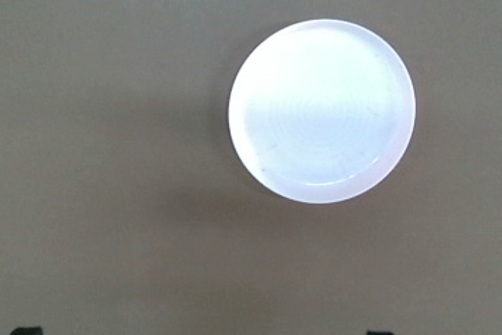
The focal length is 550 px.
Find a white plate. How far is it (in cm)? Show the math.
Location: (321, 99)
Edge pixels: (238, 153), (406, 69)
Apparent size = sqrt((406 - 238)**2 + (153 - 69)**2) = 188 px
Actual size ~ 18.6 cm
Distance from the camera = focal length * actual size / apparent size = 550 * 18.6 / 188 = 54.4 cm
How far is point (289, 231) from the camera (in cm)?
58.8
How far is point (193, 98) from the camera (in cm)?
55.5
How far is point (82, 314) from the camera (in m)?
0.61
